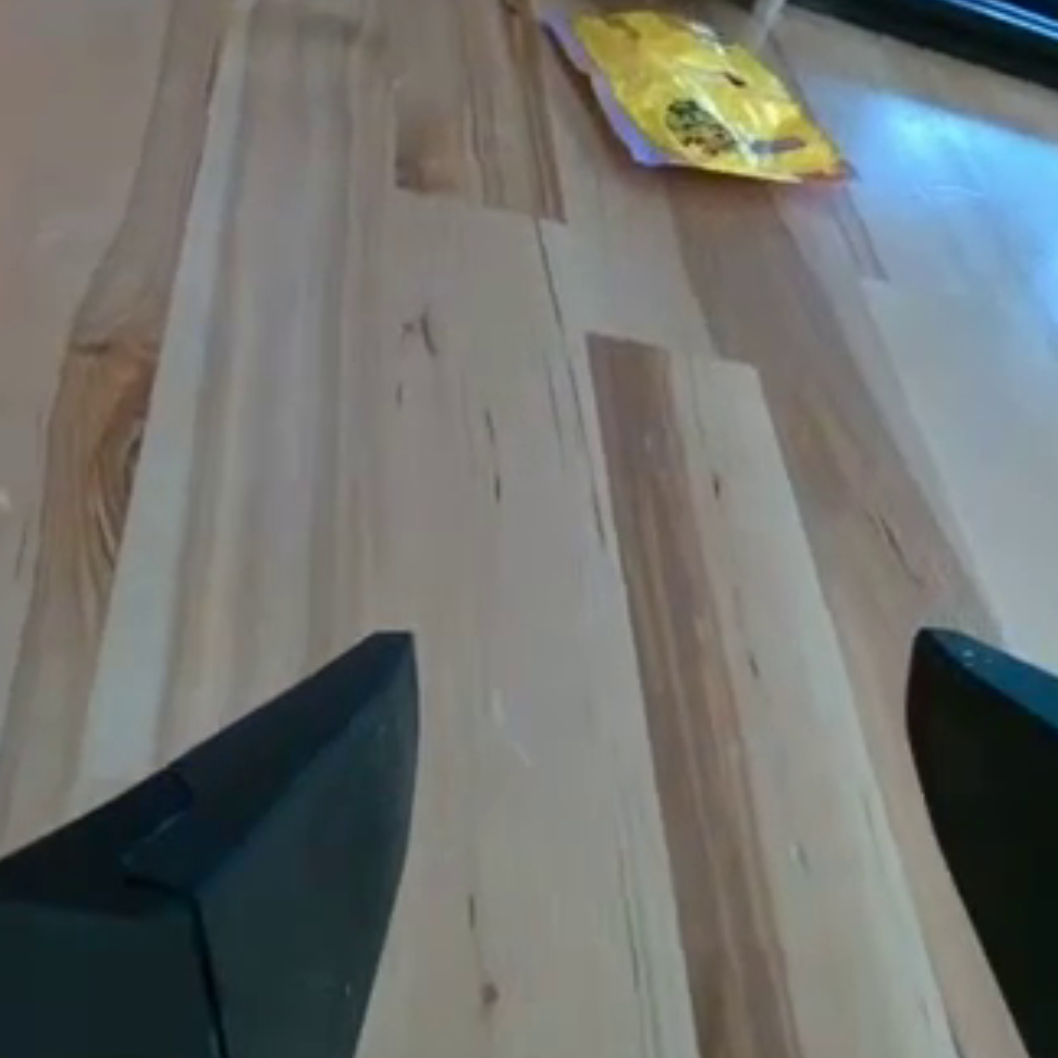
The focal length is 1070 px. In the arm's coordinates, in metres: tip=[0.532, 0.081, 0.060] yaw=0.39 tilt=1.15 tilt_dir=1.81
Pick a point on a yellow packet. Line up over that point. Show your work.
Yellow packet: pixel (700, 106)
Where the gripper would land: (511, 914)
Error right in the image ≈ 0.040 m
Error up in the image ≈ 0.236 m
Image right, in the arm's axes = (cos(yaw), sin(yaw)) = (cos(0.39), sin(0.39)) = (0.925, 0.380)
Image up, in the arm's axes = (-sin(yaw), cos(yaw)) = (-0.380, 0.925)
Move = error right × image right + error up × image up = 0.040 × (0.925, 0.380) + 0.236 × (-0.380, 0.925) = (-0.053, 0.233) m
Goal = tip + move = (0.532, 0.081) + (-0.053, 0.233) = (0.479, 0.314) m
Distance to move = √((-0.053)² + 0.233²) = 0.239 m
Lined up before the move (within 0.02 m)? 0.239 ≥ 0.02, so no
